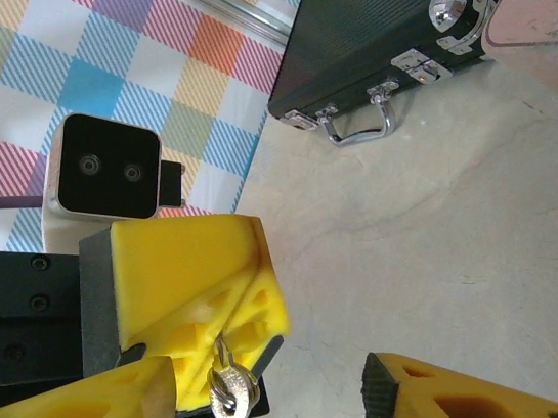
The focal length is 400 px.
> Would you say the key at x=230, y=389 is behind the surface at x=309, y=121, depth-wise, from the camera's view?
No
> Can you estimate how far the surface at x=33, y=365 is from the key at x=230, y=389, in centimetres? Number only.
7.1
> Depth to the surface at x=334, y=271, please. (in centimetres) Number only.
37.9
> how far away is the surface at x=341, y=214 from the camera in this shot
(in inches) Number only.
15.8
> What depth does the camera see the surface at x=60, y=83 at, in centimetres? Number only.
67.0
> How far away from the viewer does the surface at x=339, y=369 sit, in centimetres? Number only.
32.5
